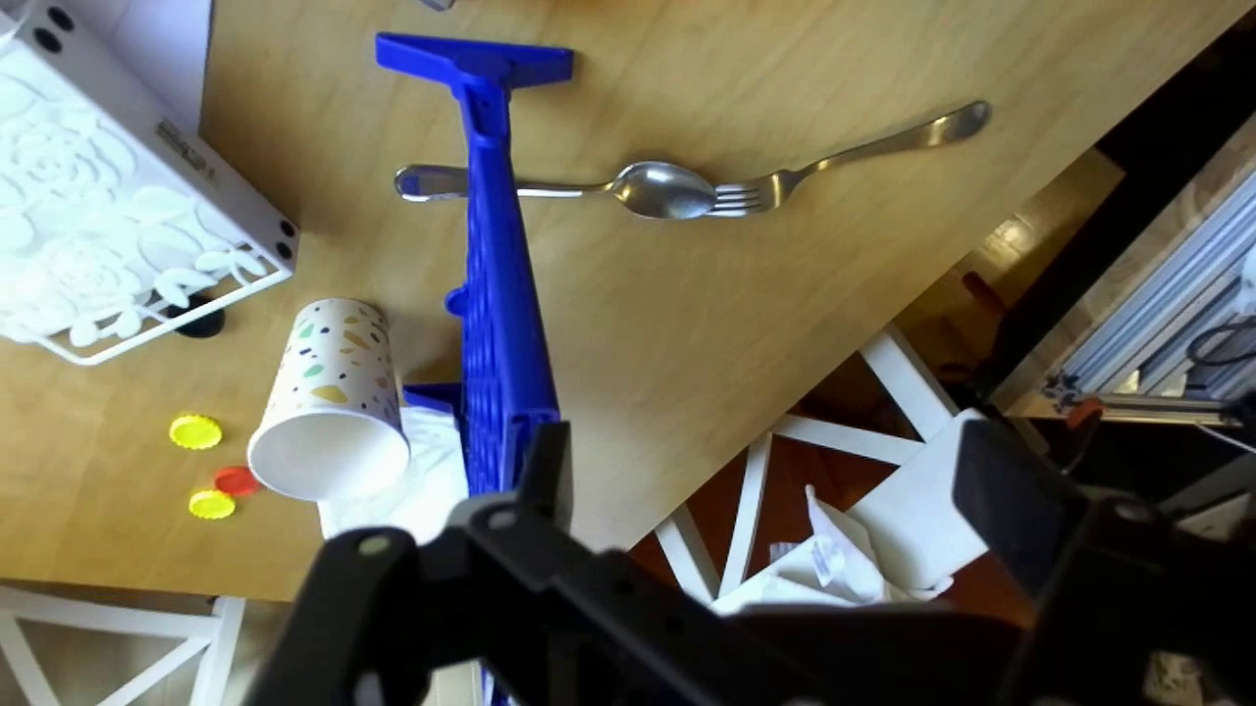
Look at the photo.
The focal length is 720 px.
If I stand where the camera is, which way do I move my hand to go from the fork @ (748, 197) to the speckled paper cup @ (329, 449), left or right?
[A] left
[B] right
A
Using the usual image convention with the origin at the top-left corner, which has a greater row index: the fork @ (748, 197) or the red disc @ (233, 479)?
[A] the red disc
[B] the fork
A
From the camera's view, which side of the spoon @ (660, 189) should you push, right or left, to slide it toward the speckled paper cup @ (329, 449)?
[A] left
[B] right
B
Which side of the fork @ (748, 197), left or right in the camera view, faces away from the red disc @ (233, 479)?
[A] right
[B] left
A
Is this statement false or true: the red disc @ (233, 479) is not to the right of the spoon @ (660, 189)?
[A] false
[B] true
B
